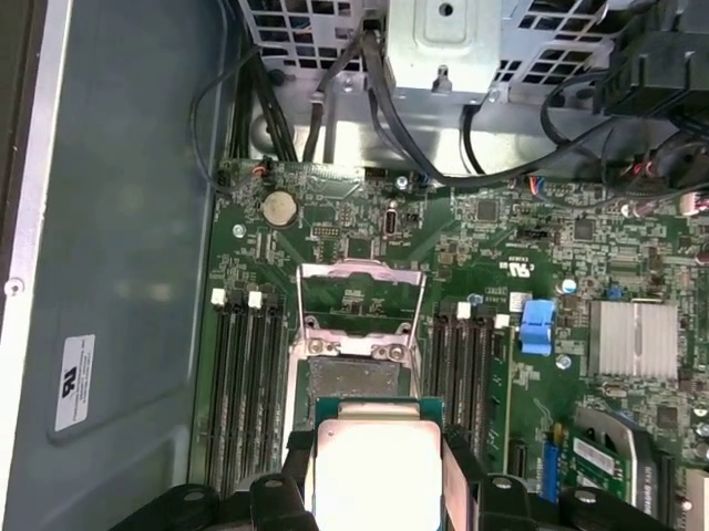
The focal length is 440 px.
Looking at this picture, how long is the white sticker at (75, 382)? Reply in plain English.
Somewhere around 3.0cm.
